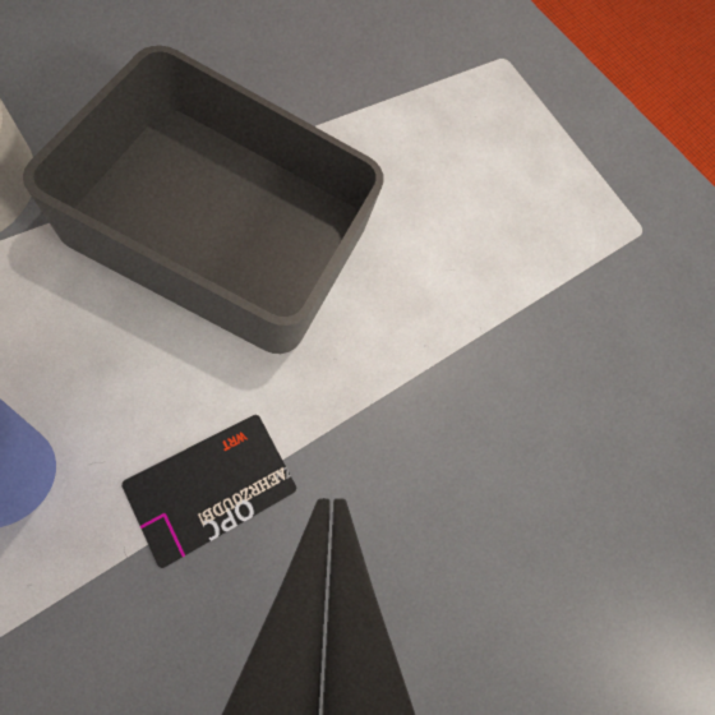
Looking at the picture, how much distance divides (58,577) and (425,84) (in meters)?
0.449

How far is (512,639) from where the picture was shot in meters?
0.296

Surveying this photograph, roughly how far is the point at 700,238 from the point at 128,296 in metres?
0.480

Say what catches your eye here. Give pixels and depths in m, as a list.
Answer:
- bin (207, 195): 0.340 m
- card (207, 489): 0.283 m

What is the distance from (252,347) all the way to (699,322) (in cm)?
36.8

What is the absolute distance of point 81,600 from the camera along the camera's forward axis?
255 millimetres

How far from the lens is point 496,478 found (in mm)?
326

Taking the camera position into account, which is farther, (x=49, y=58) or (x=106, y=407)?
(x=49, y=58)

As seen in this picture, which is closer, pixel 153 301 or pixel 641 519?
pixel 153 301

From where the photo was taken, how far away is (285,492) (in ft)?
0.959

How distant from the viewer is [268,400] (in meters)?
0.308

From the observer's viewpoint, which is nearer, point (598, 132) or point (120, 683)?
point (120, 683)

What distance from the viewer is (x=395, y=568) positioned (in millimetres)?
294

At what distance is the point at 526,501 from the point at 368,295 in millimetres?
177

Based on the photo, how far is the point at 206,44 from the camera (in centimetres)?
38.6

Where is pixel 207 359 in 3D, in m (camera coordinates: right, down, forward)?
(-0.095, 0.001, 0.308)

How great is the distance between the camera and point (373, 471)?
0.309 m

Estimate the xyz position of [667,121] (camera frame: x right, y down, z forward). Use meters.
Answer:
(1.051, -0.799, 1.643)
